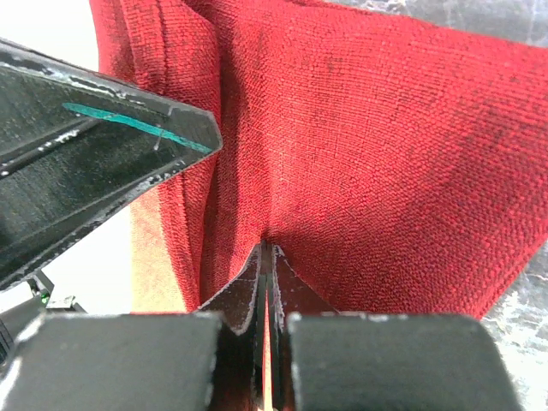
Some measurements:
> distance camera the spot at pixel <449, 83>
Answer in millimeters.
Approx. 80 millimeters
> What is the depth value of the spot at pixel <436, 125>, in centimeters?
Approx. 8.5 centimeters
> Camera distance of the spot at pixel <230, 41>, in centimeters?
Approx. 11.1 centimeters
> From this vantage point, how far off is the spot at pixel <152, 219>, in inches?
Approx. 5.0 inches
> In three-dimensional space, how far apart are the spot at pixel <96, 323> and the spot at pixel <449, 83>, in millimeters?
Approx. 87 millimeters
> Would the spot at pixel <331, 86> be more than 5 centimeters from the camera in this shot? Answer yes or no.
Yes
